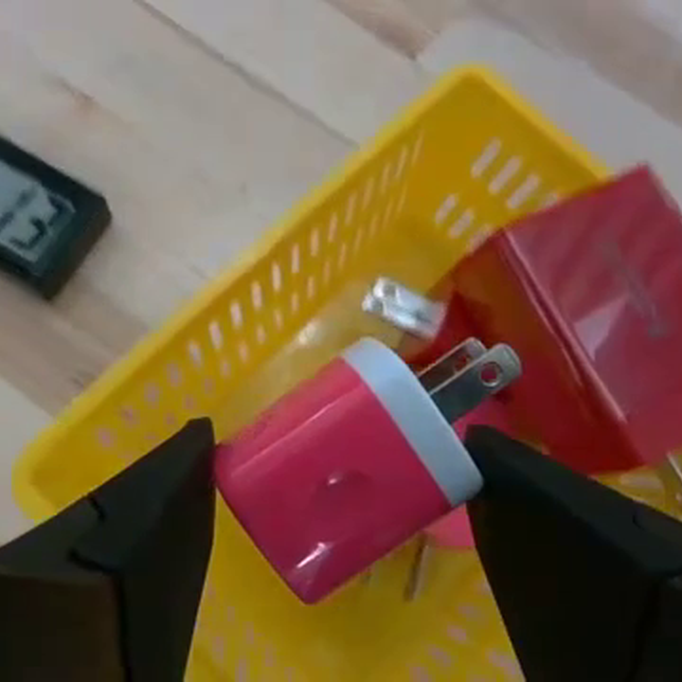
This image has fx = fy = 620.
**Question:** Would pushing the red plug-in charger block at (616, 323) toward the gripper mean moving it rightward in the camera's view?
**Answer:** No

**Question:** If the robot exchanged the positions of the pink plug-in charger block at (332, 476) and the red plug-in charger block at (616, 323), would the pink plug-in charger block at (332, 476) appear on the right or left of the red plug-in charger block at (616, 323)?
**Answer:** Right

